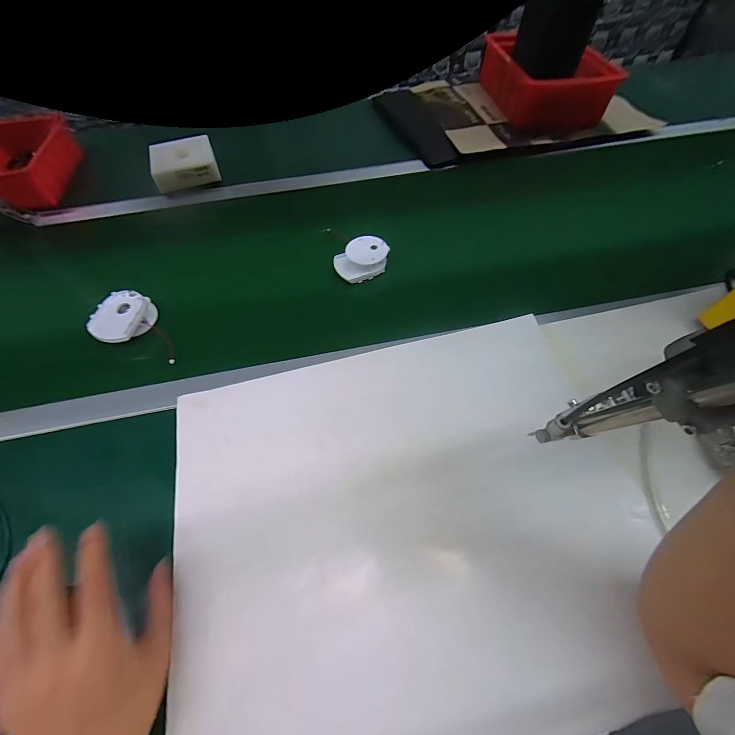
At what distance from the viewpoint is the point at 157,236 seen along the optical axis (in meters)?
0.674

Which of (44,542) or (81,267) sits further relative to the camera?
(81,267)

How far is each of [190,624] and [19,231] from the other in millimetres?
758

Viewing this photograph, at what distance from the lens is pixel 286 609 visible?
1.201 feet

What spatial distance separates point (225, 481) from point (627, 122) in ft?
3.804

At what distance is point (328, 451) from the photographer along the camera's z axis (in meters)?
0.459

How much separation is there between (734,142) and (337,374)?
90.7 cm

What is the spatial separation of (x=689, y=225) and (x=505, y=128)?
48.3cm

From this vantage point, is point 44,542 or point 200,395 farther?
point 200,395

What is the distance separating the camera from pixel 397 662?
1.188ft

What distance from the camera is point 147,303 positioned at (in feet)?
1.636

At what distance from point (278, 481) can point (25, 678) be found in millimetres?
239

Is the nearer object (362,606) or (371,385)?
(362,606)

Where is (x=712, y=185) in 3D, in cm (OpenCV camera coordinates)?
(73.7, -38.9, 72.4)

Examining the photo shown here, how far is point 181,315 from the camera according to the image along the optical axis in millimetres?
732

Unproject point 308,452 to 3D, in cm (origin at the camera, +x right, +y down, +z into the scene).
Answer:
(-7.8, 11.3, 45.1)

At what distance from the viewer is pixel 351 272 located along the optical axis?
1.732 ft

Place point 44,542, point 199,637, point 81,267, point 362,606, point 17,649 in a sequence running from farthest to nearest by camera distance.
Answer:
1. point 81,267
2. point 362,606
3. point 199,637
4. point 44,542
5. point 17,649

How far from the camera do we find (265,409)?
44.9 cm

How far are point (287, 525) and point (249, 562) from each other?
0.179 ft

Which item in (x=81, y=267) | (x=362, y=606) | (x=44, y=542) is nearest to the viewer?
(x=44, y=542)

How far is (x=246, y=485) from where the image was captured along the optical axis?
405 millimetres

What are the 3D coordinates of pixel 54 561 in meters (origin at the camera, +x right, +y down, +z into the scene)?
(-0.244, 0.151, 0.265)
